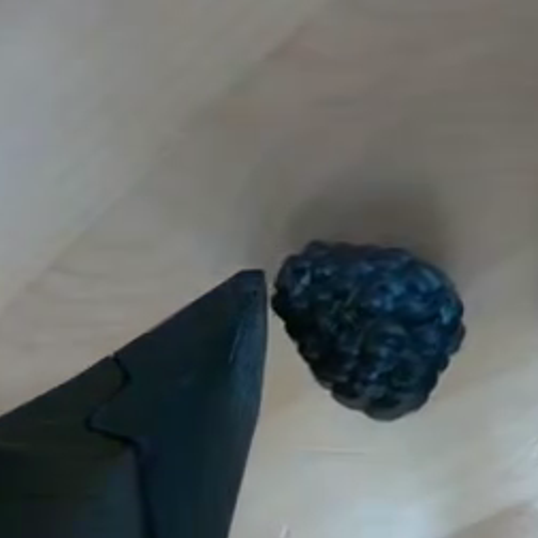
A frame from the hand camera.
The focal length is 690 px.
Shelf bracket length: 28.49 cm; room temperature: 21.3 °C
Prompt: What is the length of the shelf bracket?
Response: The shelf bracket is 28.49 cm long.

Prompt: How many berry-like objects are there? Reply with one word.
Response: One

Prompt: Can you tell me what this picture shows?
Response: A dark, bumpy object that looks like a blackberry sits on a pale, wood-like surface next to the pointed tip of a black gripper.

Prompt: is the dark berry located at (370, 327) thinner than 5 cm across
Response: Yes.

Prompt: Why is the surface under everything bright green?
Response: The surface isn't bright green; it's a pale beige, wood-like colour.

